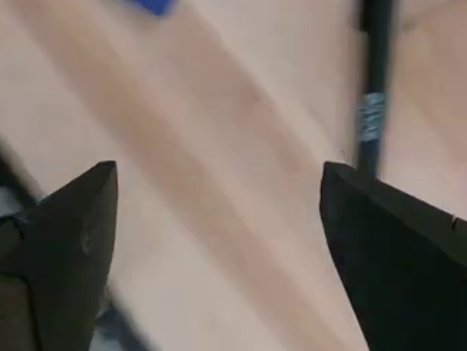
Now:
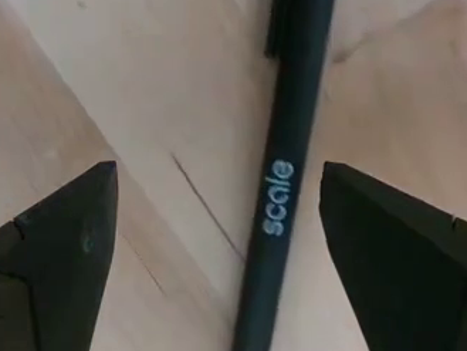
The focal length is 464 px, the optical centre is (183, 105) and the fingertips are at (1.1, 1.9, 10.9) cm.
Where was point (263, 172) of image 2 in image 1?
[359, 103]
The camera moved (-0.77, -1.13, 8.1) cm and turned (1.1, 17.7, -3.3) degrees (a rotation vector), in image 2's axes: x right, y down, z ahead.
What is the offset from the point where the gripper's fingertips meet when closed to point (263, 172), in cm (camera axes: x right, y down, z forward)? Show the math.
Same point in image 1: (359, 103)
Lens distortion: small
With the camera's turn undone = (359, 103) rotated by (-1.1, -17.7, 3.3) degrees = (208, 117)
Shift in x = 208 - 263 = -55 px
Pixels from centre = 208 - 183 = 25 px
Depth = (focal length × move right - pixels from centre × move ahead) / shift = (464 × (-0.77) - 25 × 8.1) / (-55) = (-357.28 - 202.5) / (-55) = -559.78 / (-55) = 10.2 cm
Right of the camera = (x - centre x) × depth / focal length = (263 - 183) × 10.2 / 464 = 1.8 cm
Down from the camera = (y - centre y) × depth / focal length = (172 - 105) × 10.2 / 464 = 1.5 cm
From the fingertips = (right, down, depth) - fingertips = (1.8, 1.5, 10.2) - (1.1, 1.9, 10.9) = (0.7, -0.4, -0.7) cm
Between the fingers? yes
